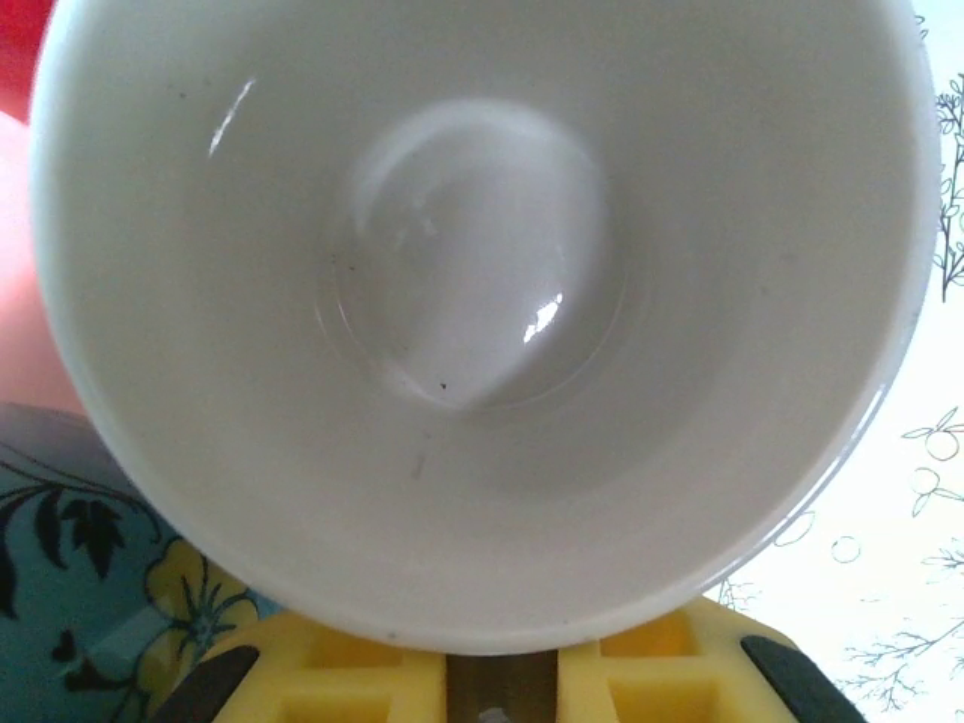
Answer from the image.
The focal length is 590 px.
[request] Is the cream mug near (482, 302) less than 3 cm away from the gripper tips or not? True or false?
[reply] false
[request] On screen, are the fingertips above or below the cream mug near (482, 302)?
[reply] below
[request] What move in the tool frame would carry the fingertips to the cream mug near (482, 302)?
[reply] left by 0.3 cm; up by 3.0 cm; forward by 4.6 cm
